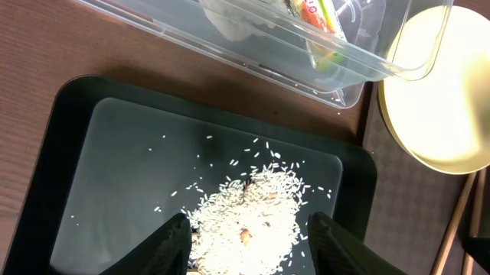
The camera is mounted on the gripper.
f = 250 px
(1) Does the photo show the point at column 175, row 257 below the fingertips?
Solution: yes
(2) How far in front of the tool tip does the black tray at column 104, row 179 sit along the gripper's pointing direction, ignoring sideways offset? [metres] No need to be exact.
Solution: 0.11 metres
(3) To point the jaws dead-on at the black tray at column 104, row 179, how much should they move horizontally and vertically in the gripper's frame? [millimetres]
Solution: left: 124 millimetres, down: 56 millimetres
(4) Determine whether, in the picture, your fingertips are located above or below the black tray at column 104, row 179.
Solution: below
